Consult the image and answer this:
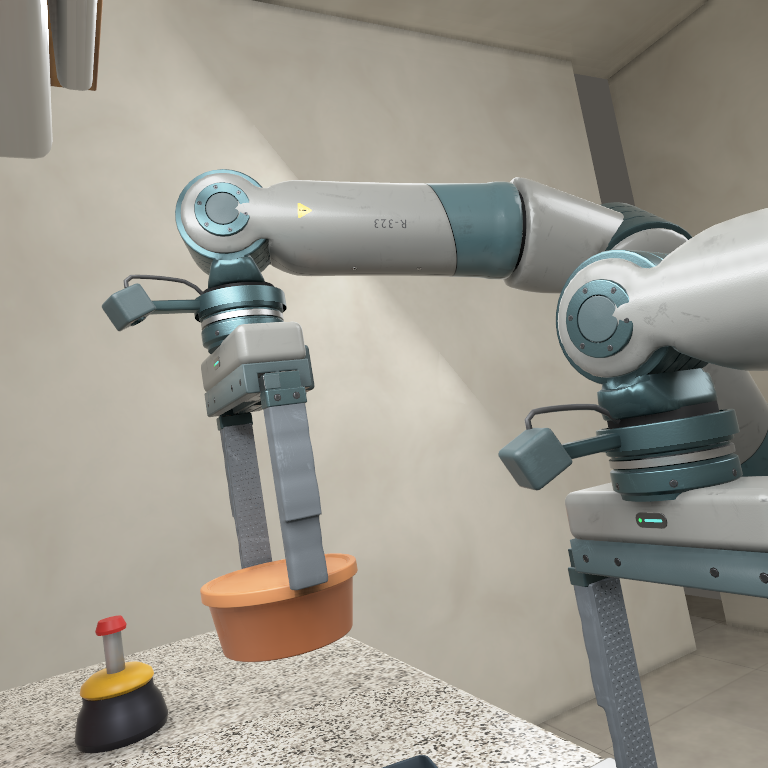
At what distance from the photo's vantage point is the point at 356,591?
219.8 centimetres

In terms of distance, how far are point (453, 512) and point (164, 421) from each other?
1136 millimetres

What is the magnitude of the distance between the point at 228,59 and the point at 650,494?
2482mm

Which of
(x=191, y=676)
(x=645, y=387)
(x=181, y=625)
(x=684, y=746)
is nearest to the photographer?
(x=645, y=387)

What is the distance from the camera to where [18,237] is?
6.237 ft

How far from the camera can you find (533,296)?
9.213 feet

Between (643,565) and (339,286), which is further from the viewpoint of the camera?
(339,286)

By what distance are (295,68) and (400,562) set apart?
6.409 feet

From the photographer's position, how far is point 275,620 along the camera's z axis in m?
0.407

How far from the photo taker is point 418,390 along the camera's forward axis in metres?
2.452

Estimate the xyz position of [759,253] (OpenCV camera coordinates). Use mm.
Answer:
(157, -55, 259)

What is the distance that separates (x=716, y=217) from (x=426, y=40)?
159.3cm

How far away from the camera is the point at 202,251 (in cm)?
45.4

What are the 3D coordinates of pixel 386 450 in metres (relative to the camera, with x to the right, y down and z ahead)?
(0.009, 0.251, 2.344)

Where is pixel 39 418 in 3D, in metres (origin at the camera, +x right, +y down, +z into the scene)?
(-1.025, 0.103, 1.845)

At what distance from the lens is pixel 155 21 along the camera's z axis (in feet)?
7.274

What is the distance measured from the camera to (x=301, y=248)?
46.5 centimetres

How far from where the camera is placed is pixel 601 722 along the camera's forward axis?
237.2 centimetres

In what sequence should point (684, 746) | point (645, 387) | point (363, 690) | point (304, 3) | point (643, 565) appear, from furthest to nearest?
point (304, 3) > point (684, 746) > point (363, 690) > point (643, 565) > point (645, 387)

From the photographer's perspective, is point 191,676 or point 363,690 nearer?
point 363,690

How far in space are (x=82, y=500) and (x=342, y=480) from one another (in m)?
0.846

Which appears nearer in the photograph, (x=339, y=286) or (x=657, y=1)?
(x=339, y=286)

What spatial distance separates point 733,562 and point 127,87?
238.9 centimetres
